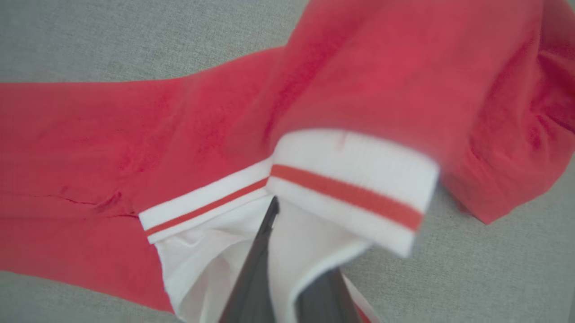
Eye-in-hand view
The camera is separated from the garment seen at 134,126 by 6.2in.
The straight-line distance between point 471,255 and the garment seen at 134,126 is 10.4in.
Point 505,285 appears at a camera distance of 6.2in.
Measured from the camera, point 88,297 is 5.8in away.
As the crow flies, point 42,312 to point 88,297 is 1.6in.
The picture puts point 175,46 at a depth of 6.7in.
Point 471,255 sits 6.3in from the camera.
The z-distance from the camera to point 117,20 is 6.7in.
